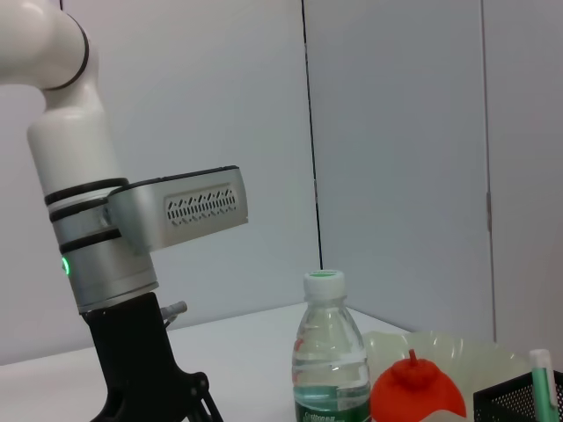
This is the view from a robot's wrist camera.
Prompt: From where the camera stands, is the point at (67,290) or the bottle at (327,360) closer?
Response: the bottle at (327,360)

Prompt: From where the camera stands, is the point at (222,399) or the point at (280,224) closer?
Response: the point at (222,399)

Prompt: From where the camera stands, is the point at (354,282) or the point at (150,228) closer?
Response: the point at (150,228)

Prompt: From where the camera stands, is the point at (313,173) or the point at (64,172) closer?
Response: the point at (64,172)

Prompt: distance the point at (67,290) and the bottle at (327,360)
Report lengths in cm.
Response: 57.4 cm

